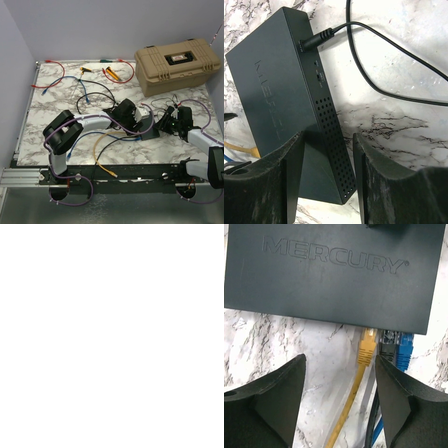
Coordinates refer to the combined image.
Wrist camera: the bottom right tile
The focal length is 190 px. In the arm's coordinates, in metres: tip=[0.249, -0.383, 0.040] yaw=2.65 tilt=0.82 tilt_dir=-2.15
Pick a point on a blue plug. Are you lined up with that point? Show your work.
Blue plug: at (403, 350)
Going straight down, the gripper lands at: (339, 354)
Gap right in the image ~ 0.055 m
Gap up in the image ~ 0.006 m
Image right, in the arm's axes = (cos(yaw), sin(yaw)) = (cos(2.65), sin(2.65)) = (-0.882, 0.472)
Image up, in the arm's axes = (-sin(yaw), cos(yaw)) = (-0.472, -0.882)
Move = gap right * image right + gap up * image up = 0.055 * (-0.882, 0.472) + 0.006 * (-0.472, -0.882) = (-0.051, 0.021) m
Target = tip + move = (0.249, -0.383) + (-0.051, 0.021) = (0.198, -0.362) m
Length of the move = sqrt((-0.051)**2 + 0.021**2) = 0.055 m
Lined up (within 0.02 m)? 0.055 >= 0.02, so no
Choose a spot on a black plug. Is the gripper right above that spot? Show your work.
Black plug: at (387, 348)
Going straight down, the gripper lands at: (339, 354)
Gap right in the image ~ 0.041 m
Gap up in the image ~ 0.007 m
Image right, in the arm's axes = (cos(yaw), sin(yaw)) = (cos(2.65), sin(2.65)) = (-0.882, 0.472)
Image up, in the arm's axes = (-sin(yaw), cos(yaw)) = (-0.472, -0.882)
Move = gap right * image right + gap up * image up = 0.041 * (-0.882, 0.472) + 0.007 * (-0.472, -0.882) = (-0.039, 0.013) m
Target = tip + move = (0.249, -0.383) + (-0.039, 0.013) = (0.210, -0.370) m
Length of the move = sqrt((-0.039)**2 + 0.013**2) = 0.041 m
Lined up (within 0.02 m)? 0.041 >= 0.02, so no
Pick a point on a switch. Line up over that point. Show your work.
Switch: at (333, 271)
Going straight down, the gripper lands at: (339, 354)
Gap right in the image ~ -0.005 m
Gap up in the image ~ 0.067 m
Image right, in the arm's axes = (cos(yaw), sin(yaw)) = (cos(2.65), sin(2.65)) = (-0.882, 0.472)
Image up, in the arm's axes = (-sin(yaw), cos(yaw)) = (-0.472, -0.882)
Move = gap right * image right + gap up * image up = -0.005 * (-0.882, 0.472) + 0.067 * (-0.472, -0.882) = (-0.027, -0.061) m
Target = tip + move = (0.249, -0.383) + (-0.027, -0.061) = (0.222, -0.444) m
Length of the move = sqrt((-0.027)**2 + (-0.061)**2) = 0.067 m
Lined up before moving (within 0.02 m)? 0.067 >= 0.02, so no
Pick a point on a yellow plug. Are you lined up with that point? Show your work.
Yellow plug: at (366, 348)
Going straight down, the gripper lands at: (339, 354)
Gap right in the image ~ 0.022 m
Gap up in the image ~ 0.007 m
Image right, in the arm's axes = (cos(yaw), sin(yaw)) = (cos(2.65), sin(2.65)) = (-0.882, 0.472)
Image up, in the arm's axes = (-sin(yaw), cos(yaw)) = (-0.472, -0.882)
Move = gap right * image right + gap up * image up = 0.022 * (-0.882, 0.472) + 0.007 * (-0.472, -0.882) = (-0.023, 0.004) m
Target = tip + move = (0.249, -0.383) + (-0.023, 0.004) = (0.226, -0.379) m
Length of the move = sqrt((-0.023)**2 + 0.004**2) = 0.023 m
Lined up (within 0.02 m)? 0.023 >= 0.02, so no
